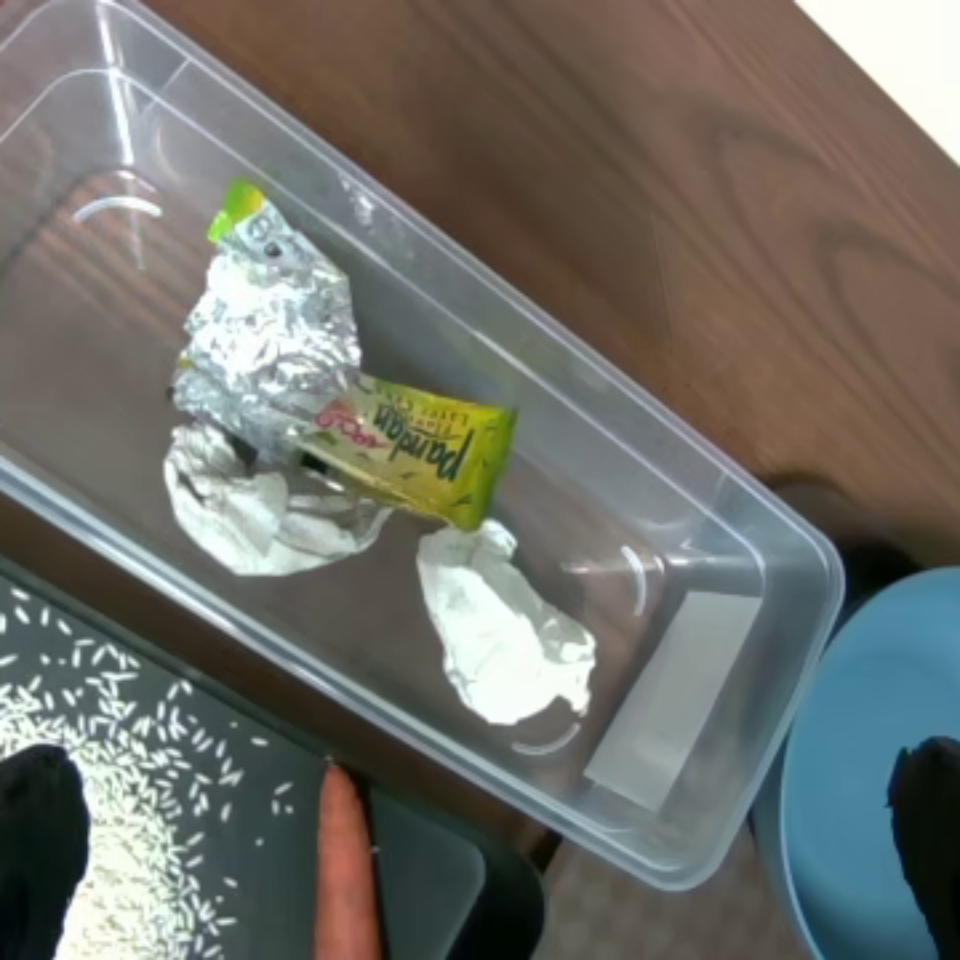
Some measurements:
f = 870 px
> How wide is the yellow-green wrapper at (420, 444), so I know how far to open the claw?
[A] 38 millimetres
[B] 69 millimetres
B
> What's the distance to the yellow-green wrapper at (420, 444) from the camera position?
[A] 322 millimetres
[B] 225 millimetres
A
